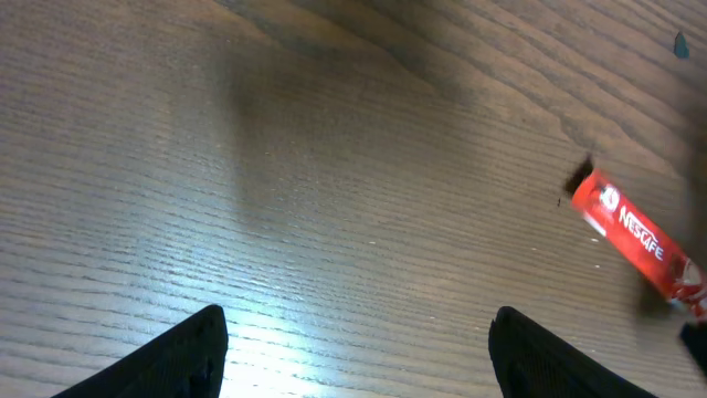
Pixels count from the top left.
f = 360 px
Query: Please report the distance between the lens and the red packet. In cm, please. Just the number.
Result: 22.8
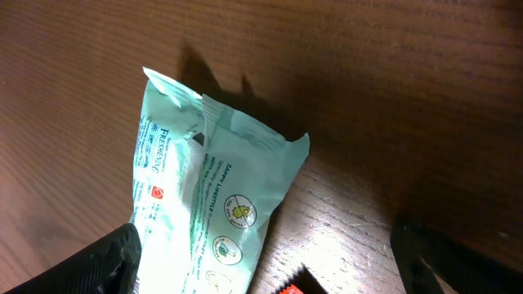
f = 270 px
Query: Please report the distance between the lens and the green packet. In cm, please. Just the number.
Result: 9.8
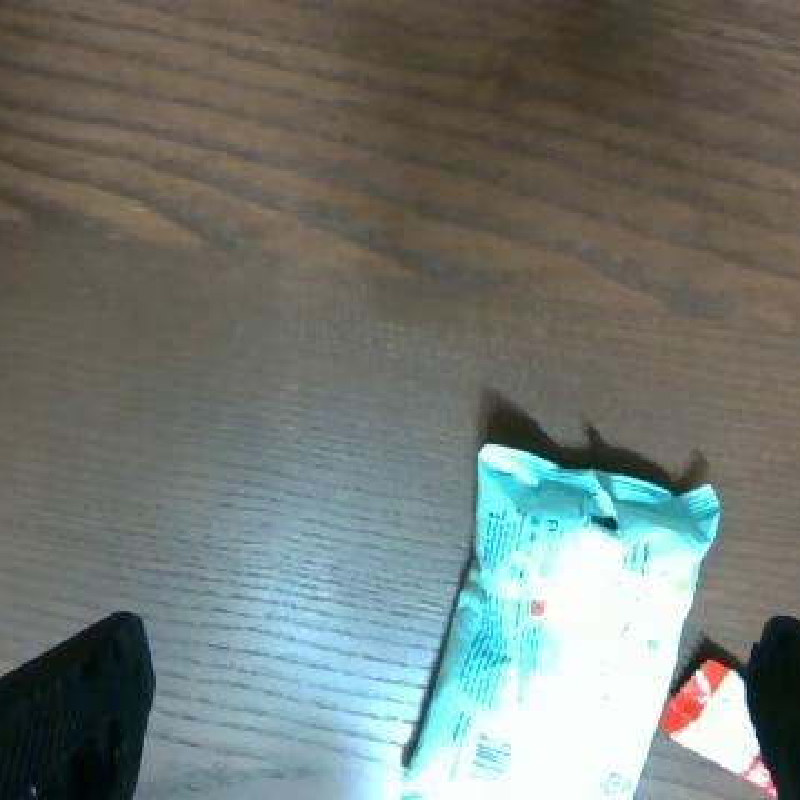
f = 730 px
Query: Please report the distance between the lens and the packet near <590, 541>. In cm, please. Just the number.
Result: 23.0
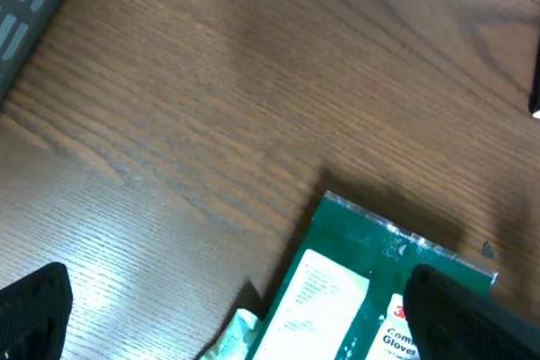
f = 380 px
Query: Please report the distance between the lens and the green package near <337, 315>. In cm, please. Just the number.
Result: 27.7
